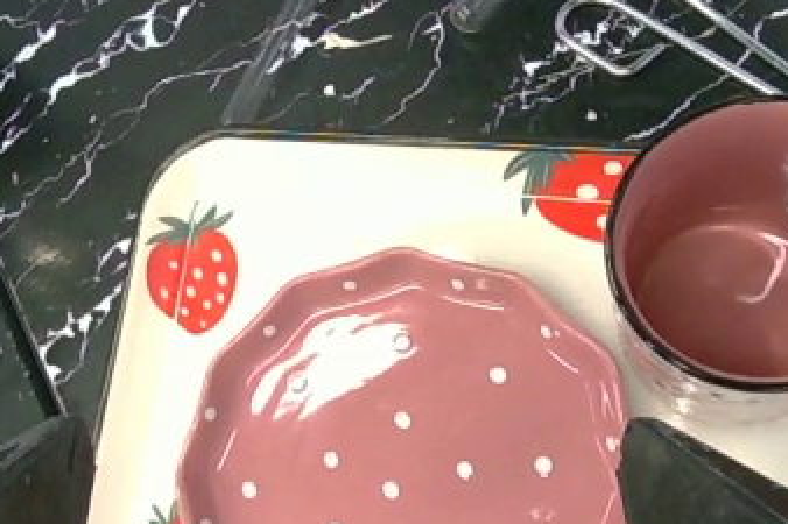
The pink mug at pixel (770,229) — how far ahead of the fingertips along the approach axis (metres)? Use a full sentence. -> The pink mug at pixel (770,229) lies ahead of the gripper tips, along the gripper axis, by 0.174m.
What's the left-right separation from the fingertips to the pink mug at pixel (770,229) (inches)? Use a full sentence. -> To line the gripper up with the pink mug at pixel (770,229), it needs to move 6.4in right.
